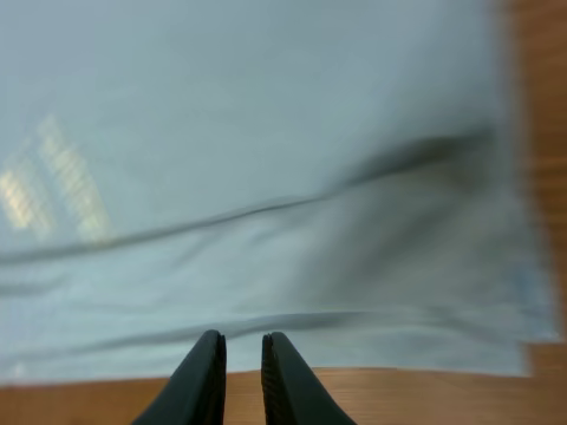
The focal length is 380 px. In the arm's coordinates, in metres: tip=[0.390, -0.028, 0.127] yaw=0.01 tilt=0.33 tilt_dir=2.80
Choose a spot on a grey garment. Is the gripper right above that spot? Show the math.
Grey garment: pixel (170, 169)
Spot straight below the gripper: (317, 203)
Offset right in the picture ≈ -0.092 m
Offset up in the picture ≈ 0.013 m
Picture right, in the arm's axes = (cos(yaw), sin(yaw)) = (cos(0.01), sin(0.01)) = (1.000, 0.010)
Picture up, in the arm's axes = (-sin(yaw), cos(yaw)) = (-0.010, 1.000)
Move = offset right × picture right + offset up × picture up = -0.092 × (1.000, 0.010) + 0.013 × (-0.010, 1.000) = (-0.092, 0.012) m
Goal = tip + move = (0.390, -0.028) + (-0.092, 0.012) = (0.298, -0.016) m
Distance to move = √((-0.092)² + 0.012²) = 0.093 m
Lined up (within 0.02 m)? 0.093 ≥ 0.02, so no
